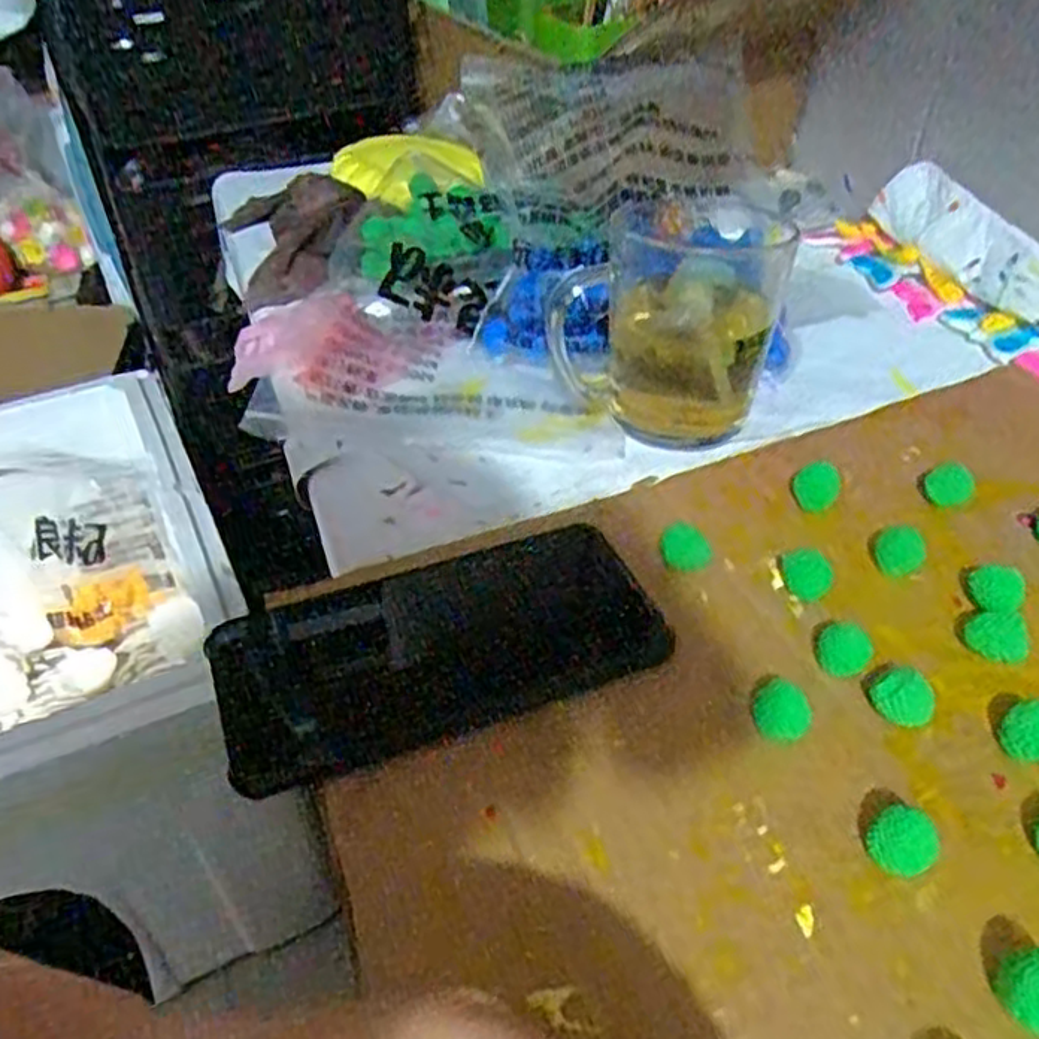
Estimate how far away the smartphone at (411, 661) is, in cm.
33.2
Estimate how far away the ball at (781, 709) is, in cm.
30.9
